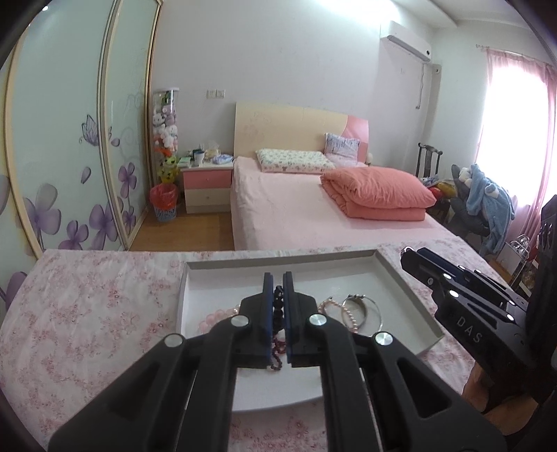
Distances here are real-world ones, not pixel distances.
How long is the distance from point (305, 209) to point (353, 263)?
0.897m

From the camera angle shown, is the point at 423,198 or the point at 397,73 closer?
the point at 423,198

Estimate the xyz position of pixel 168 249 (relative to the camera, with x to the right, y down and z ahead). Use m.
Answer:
(-0.817, 0.168, 1.450)

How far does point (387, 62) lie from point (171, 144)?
2655 millimetres

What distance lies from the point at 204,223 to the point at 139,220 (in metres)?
0.620

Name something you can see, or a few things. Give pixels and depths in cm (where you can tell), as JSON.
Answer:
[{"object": "worktop", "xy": [87, 313]}, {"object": "bed", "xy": [313, 216], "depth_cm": 118.3}, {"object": "white tray", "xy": [410, 296], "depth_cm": 27.3}, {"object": "dark bead strand", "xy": [277, 306]}]

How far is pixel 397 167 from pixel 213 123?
2.463 metres

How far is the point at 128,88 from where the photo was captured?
1.099 metres

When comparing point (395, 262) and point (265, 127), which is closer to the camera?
point (395, 262)

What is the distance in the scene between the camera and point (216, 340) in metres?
0.062

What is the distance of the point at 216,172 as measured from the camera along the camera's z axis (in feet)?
5.782

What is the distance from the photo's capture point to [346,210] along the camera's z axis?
1.238m

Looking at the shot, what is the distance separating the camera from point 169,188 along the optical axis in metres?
1.770

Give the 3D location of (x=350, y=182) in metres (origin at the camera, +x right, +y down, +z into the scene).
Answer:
(0.428, -0.262, 1.197)

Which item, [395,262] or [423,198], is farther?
[423,198]

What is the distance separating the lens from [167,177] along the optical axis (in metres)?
1.796

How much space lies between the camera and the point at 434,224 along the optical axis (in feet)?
4.134

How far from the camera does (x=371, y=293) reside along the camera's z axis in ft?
1.016
